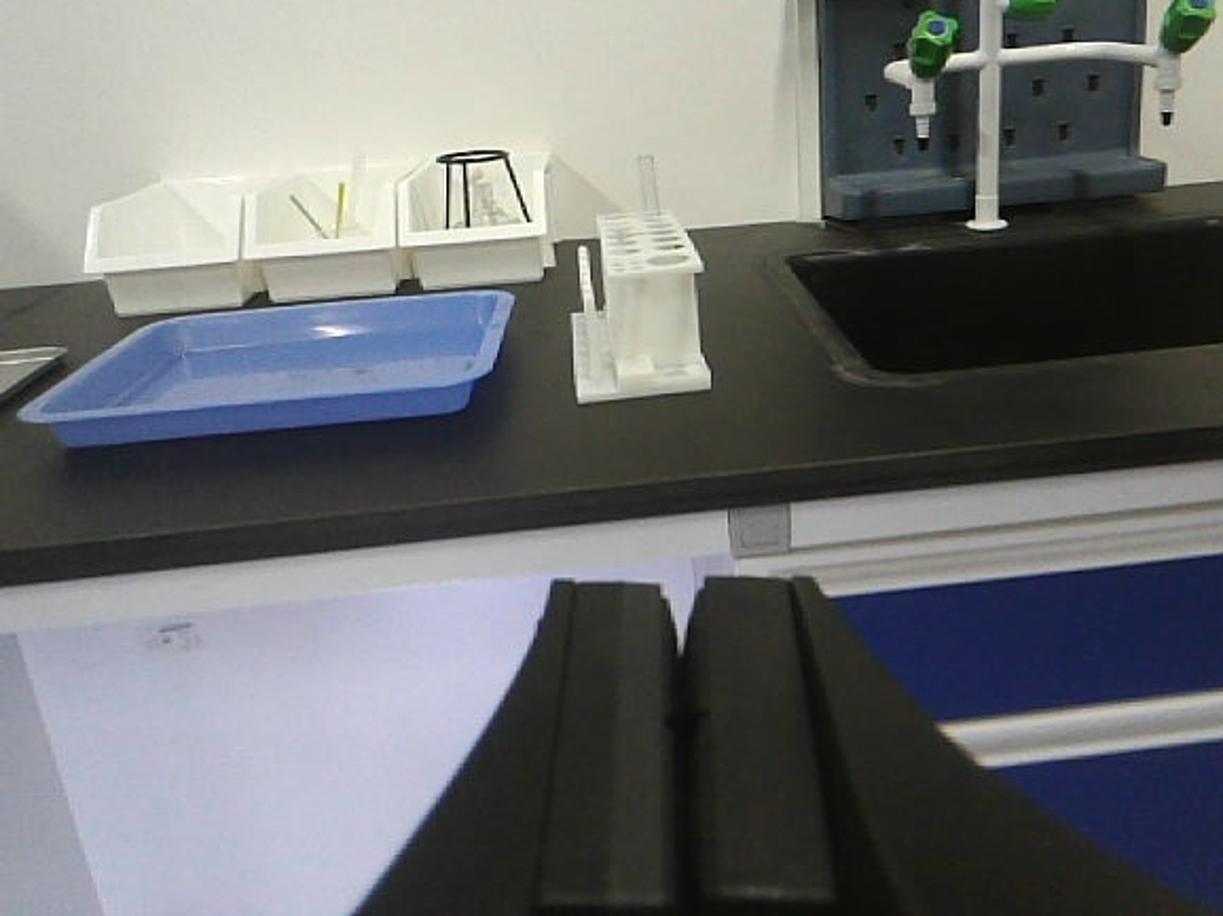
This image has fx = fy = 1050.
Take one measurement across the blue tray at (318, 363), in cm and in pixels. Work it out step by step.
Actual size ≈ 32.7 cm
Edges: (53, 388), (498, 347)
Size in pixels = √((498 − 53)² + (388 − 347)²) = 447 px
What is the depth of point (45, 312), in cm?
116.6
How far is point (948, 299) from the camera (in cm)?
117.1
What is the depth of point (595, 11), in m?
1.26
